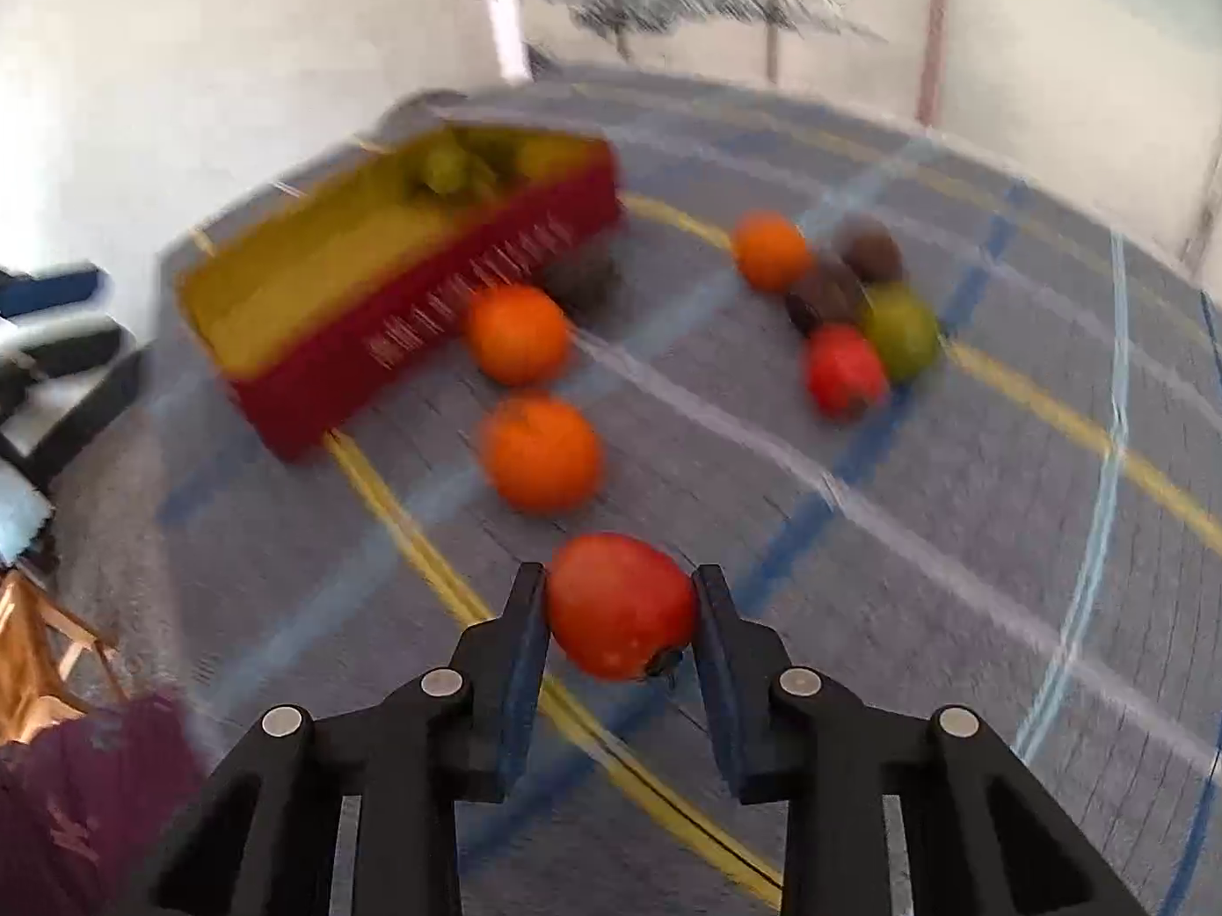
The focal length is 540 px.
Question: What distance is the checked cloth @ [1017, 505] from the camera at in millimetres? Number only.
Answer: 163

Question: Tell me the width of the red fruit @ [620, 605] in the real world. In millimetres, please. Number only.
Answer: 29

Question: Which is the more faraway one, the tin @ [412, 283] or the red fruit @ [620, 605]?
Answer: tin

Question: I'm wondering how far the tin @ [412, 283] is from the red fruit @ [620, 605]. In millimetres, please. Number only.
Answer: 178

